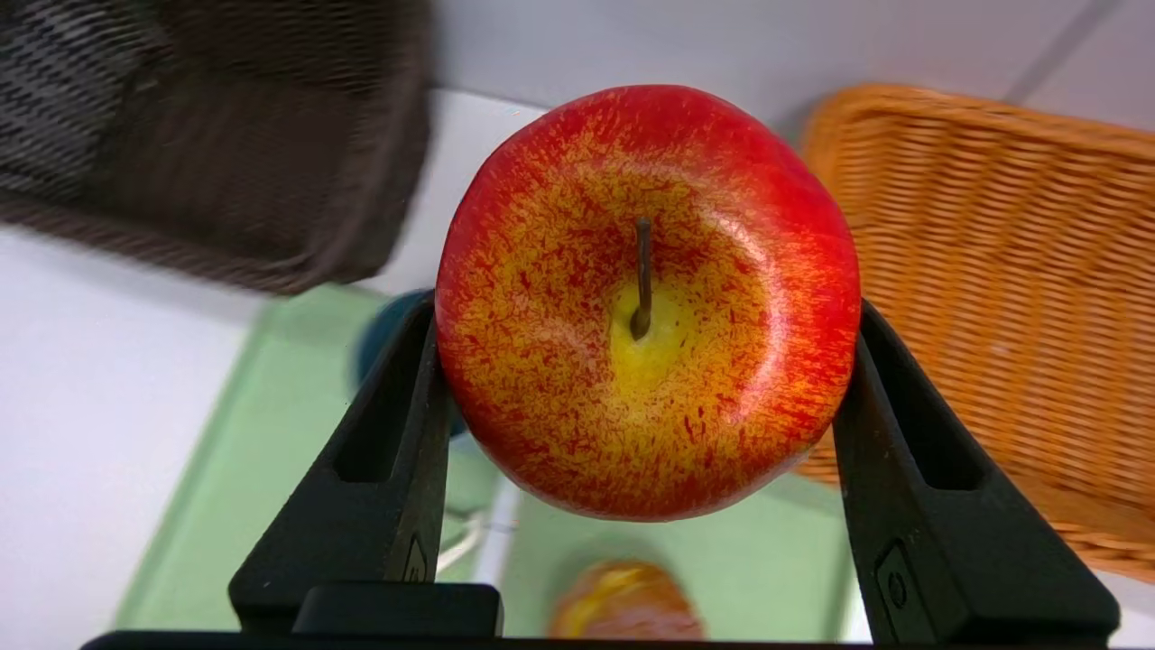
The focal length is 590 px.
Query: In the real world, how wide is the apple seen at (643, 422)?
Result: 6.7 cm, roughly.
